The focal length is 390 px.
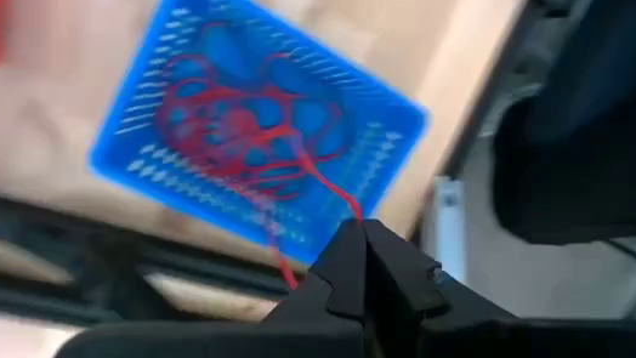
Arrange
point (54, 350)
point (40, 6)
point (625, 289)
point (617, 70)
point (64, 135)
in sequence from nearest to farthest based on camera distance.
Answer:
1. point (40, 6)
2. point (64, 135)
3. point (54, 350)
4. point (617, 70)
5. point (625, 289)

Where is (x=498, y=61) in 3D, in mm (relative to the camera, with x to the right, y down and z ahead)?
(133, -87, 287)

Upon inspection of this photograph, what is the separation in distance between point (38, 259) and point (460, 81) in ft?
0.981

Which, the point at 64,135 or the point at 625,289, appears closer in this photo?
the point at 64,135

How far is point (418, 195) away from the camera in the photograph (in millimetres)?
310

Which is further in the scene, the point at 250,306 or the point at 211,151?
the point at 250,306

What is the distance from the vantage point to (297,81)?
260 millimetres

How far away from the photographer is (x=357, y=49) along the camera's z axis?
26.3cm

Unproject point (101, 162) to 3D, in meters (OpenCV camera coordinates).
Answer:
(-0.108, -0.008, 0.195)

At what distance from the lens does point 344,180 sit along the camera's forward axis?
10.70 inches

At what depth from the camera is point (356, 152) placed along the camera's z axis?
10.80 inches

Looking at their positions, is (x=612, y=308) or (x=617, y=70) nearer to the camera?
(x=617, y=70)

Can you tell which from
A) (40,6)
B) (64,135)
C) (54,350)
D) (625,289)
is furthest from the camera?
(625,289)

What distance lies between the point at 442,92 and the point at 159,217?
0.221 meters

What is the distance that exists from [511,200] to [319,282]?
2.035 ft

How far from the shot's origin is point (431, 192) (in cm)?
30.9

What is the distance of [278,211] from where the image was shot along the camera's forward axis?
0.270 m

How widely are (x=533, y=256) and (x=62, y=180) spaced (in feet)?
4.662

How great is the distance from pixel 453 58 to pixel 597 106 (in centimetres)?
44.4

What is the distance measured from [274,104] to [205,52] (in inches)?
2.12

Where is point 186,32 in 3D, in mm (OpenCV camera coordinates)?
(-73, -82, 218)

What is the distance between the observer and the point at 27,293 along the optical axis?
242mm

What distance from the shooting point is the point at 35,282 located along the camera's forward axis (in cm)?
24.9
